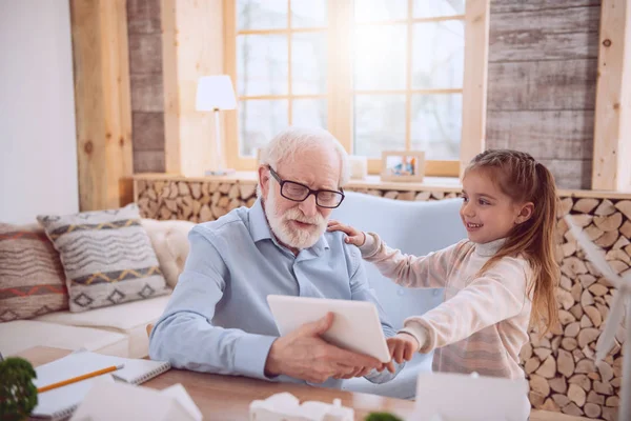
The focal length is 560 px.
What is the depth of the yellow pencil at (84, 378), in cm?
113.5
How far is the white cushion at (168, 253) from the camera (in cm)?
298.4
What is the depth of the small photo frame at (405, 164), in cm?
300.5
